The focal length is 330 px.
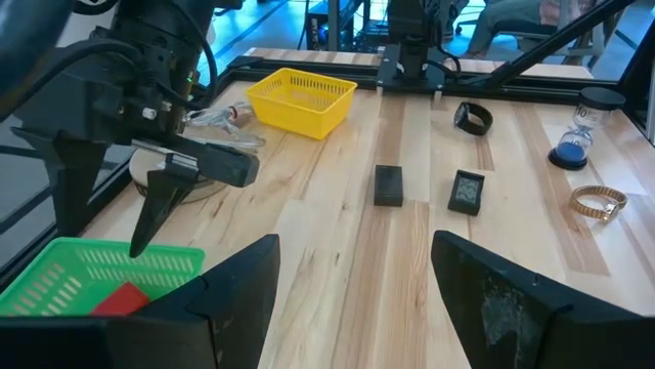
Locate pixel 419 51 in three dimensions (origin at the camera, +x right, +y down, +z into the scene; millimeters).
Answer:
(160, -242, 589)

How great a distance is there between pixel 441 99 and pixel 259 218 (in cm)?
40.9

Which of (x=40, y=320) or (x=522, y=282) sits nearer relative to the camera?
(x=40, y=320)

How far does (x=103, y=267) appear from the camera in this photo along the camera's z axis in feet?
1.051

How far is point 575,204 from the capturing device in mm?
392

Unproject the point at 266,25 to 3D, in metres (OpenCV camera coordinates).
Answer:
(-0.739, -1.901, 3.863)

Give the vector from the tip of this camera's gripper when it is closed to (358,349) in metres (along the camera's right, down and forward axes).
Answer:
(0.015, 0.119, 0.174)

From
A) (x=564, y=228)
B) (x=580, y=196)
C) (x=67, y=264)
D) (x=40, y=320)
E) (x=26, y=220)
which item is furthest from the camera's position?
(x=26, y=220)

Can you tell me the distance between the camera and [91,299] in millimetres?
322

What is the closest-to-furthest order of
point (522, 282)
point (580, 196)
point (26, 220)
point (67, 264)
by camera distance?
point (522, 282)
point (67, 264)
point (580, 196)
point (26, 220)

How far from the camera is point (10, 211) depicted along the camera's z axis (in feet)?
5.554

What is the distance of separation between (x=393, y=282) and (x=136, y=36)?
0.964ft

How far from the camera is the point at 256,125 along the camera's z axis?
564 millimetres

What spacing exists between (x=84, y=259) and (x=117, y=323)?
0.359 m

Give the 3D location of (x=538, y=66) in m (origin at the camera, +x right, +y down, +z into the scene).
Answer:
(0.450, -0.261, 0.706)

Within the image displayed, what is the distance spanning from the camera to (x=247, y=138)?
499mm

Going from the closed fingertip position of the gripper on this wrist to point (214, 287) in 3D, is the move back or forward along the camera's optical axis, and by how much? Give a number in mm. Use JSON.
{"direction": "back", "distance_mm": 42}

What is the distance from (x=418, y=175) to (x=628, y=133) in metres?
0.357

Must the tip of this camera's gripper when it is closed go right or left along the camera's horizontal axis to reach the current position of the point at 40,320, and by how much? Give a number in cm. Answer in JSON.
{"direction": "left", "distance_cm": 4.1}

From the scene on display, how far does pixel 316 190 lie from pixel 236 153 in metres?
0.219

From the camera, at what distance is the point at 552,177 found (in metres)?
0.440

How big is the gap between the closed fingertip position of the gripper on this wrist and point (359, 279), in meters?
0.237

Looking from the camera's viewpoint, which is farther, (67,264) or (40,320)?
(67,264)

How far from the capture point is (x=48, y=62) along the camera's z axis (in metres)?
0.163

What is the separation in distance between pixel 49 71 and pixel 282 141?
36.8 centimetres

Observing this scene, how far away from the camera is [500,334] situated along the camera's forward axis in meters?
0.071

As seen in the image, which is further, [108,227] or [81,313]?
[108,227]
